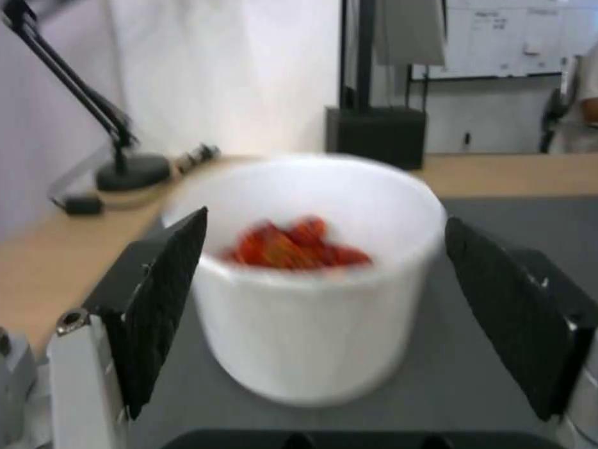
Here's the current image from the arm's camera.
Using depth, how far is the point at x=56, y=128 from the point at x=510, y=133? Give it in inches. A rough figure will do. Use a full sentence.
The actual distance between the point at x=56, y=128 and the point at x=510, y=133 is close to 137 in.
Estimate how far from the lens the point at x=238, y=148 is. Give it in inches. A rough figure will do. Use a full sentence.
The distance from the camera to the point at x=238, y=148 is 32 in.
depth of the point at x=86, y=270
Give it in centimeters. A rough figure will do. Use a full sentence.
The point at x=86, y=270 lies at roughly 38 cm from the camera.
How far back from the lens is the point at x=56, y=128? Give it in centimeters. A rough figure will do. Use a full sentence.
The point at x=56, y=128 sits 75 cm from the camera.
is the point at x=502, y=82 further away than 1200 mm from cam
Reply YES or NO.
YES
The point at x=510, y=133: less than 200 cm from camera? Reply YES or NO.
NO
